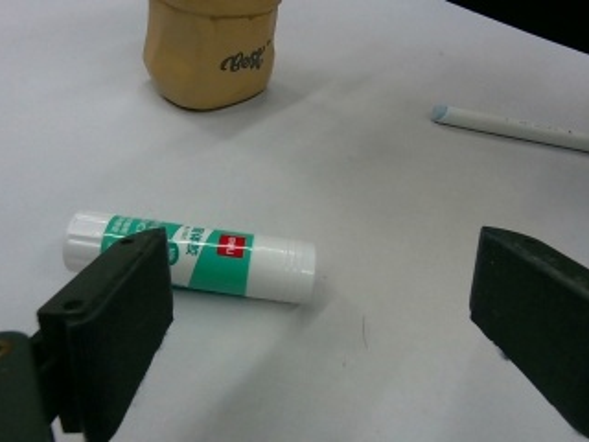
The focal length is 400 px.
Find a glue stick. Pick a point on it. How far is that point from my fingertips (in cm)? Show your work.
Where the fingertips would meet: pixel (324, 247), depth ≈ 11.4 cm
Glue stick: pixel (223, 262), depth ≈ 15.3 cm
Forward = object depth - fingertip depth = 15.3 - 11.4 = 3.9 cm
Right of the fingertips ≈ -3.5 cm
Down from the fingertips ≈ 0.8 cm
Total distance = √(forward² + right² + down²) = √(3.9² + (-3.5)² + 0.8²) = 5.3 cm
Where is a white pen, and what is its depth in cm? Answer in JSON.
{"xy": [464, 118], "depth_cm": 28.6}
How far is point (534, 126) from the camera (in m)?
0.288
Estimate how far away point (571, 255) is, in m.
0.217
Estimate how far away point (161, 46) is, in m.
0.235
